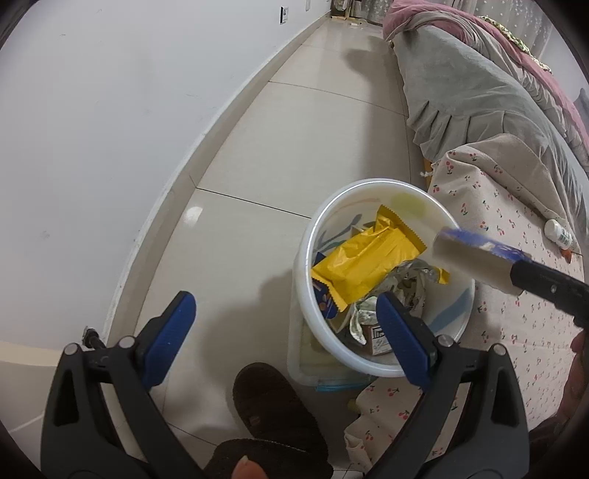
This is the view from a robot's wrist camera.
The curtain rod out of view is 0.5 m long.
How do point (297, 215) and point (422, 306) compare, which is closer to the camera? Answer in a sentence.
I'd say point (422, 306).
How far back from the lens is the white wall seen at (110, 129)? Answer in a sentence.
The depth is 10.0 in.
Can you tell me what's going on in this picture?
A gripper with blue pads is over a room with a shiny tiled floor, where a round white bin holding a yellow wrapper and other items stands beside a bed and a flower-patterned cloth.
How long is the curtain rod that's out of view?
0.5 m
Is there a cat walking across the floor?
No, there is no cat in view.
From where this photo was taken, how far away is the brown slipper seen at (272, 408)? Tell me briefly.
Roughly 11.7 in from the viewpoint.
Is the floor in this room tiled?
Yes, it is.
